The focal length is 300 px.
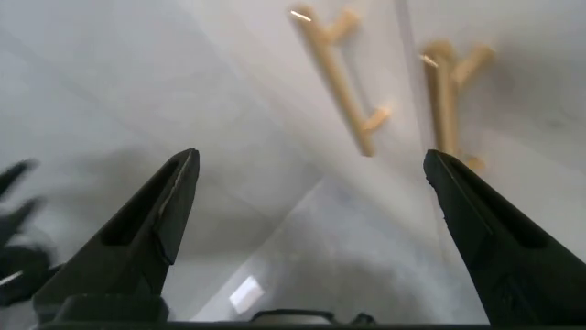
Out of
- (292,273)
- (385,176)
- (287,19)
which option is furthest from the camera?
(292,273)

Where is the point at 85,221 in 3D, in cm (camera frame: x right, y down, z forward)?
(-41.2, 11.6, 59.5)

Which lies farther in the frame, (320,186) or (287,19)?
(320,186)

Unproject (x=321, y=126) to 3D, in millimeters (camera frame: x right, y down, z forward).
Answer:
(48, -58, 470)

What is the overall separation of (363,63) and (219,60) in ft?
1.305

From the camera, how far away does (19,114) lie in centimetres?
44.1

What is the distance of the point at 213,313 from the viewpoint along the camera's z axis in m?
0.908

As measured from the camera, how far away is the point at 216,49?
0.536 metres

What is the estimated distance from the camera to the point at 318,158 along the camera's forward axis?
72.8 centimetres

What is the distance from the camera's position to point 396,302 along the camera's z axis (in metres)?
0.683

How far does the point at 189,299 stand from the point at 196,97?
2.036 ft

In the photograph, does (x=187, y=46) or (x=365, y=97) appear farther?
(x=187, y=46)

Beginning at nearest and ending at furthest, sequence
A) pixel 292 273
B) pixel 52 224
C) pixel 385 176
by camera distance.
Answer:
pixel 385 176 < pixel 52 224 < pixel 292 273

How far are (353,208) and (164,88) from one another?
0.566m

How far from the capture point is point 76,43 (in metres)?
0.425

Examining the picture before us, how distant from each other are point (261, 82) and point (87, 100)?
0.282 m

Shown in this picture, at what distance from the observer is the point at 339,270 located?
0.778 metres

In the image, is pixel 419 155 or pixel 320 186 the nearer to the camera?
pixel 419 155

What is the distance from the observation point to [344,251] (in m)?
0.794

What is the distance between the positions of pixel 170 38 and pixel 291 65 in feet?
0.850

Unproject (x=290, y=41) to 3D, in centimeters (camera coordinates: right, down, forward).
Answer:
(-0.1, -11.7, 28.8)

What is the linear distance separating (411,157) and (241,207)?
1.888ft

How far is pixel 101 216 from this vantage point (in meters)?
0.609
